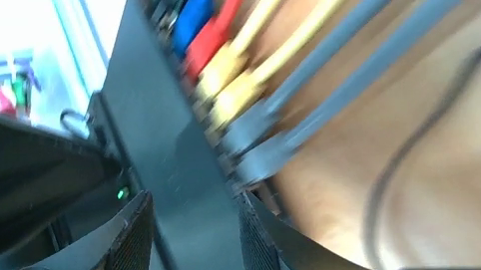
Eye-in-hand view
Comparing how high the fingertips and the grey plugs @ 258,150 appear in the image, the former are lower.
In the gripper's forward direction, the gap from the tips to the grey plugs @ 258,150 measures 2.0 centimeters.
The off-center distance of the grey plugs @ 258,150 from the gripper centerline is 2.6 centimeters to the right.
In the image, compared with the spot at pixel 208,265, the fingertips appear higher.
